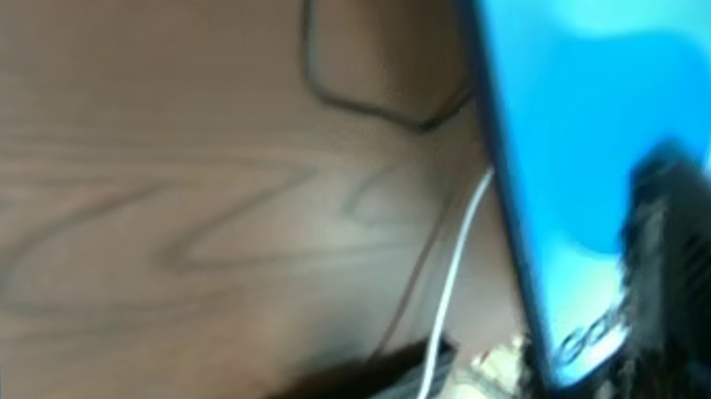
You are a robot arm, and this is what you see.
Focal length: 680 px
The surface at x=71, y=341 appears at a camera distance of thirty-four centimetres.
The distance from the camera to the surface at x=514, y=144 is fourteen centimetres.
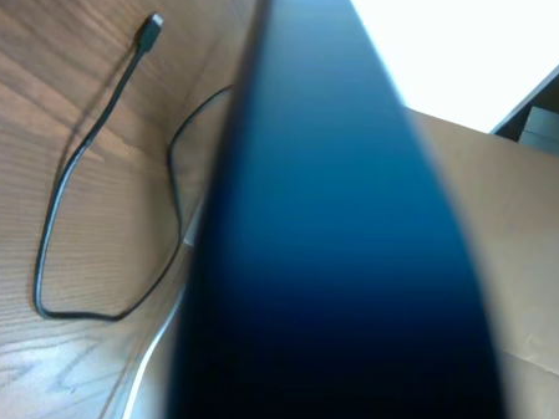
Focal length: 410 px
The surface at x=97, y=354 appears at a camera distance of forty-three centimetres.
The distance from the camera to the surface at x=208, y=34 is thirty-nine centimetres.
